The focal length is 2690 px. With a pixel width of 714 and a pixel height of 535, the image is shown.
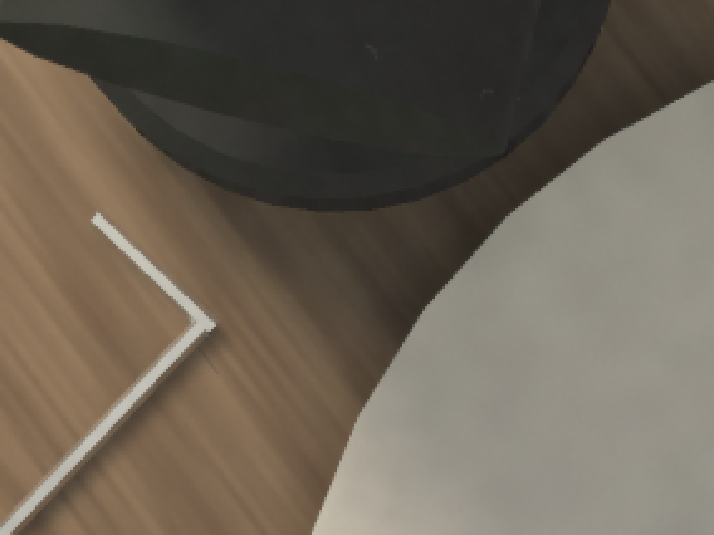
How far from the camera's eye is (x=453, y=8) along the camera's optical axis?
0.389 m

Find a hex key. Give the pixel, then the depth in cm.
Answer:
(89, 440), 50.5 cm

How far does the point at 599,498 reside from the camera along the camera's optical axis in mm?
498

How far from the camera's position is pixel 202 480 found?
508mm

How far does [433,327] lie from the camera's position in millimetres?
488

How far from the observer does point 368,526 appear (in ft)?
1.601

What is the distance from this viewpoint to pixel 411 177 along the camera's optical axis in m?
0.477

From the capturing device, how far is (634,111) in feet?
1.672

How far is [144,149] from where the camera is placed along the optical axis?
0.512m

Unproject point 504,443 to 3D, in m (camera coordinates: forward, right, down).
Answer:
(0.493, 0.027, 0.032)
